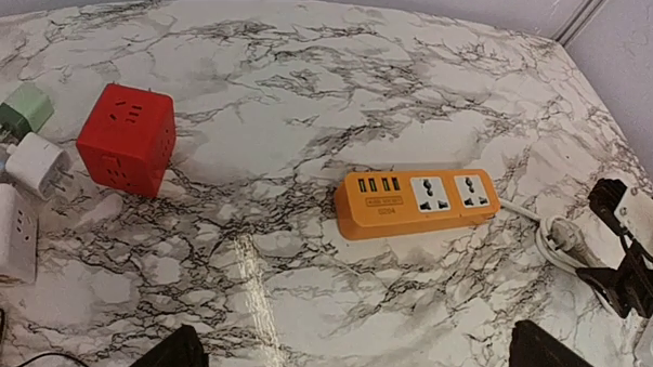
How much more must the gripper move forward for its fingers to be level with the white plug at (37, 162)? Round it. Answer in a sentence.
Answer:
To be level with the white plug at (37, 162), the gripper must still advance 5 in.
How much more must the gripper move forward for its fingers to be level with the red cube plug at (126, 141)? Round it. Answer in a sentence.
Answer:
To be level with the red cube plug at (126, 141), the gripper must still advance 6 in.
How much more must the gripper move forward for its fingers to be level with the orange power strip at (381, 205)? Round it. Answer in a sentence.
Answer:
To be level with the orange power strip at (381, 205), the gripper must still advance 7 in.
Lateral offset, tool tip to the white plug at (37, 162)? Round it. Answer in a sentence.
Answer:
The left/right displacement of the white plug at (37, 162) relative to the tool tip is 10 in to the left.
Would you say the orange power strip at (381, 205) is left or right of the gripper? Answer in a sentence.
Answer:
Horizontally, the orange power strip at (381, 205) is offset from the gripper to the right.
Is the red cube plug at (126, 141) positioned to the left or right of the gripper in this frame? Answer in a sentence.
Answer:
Aligning the TCP with the red cube plug at (126, 141) requires a shift to the left.
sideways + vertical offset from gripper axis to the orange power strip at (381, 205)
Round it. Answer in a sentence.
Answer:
The sideways and vertical offset from the gripper's axis to the orange power strip at (381, 205) is 1 in to the right and 3 in down.
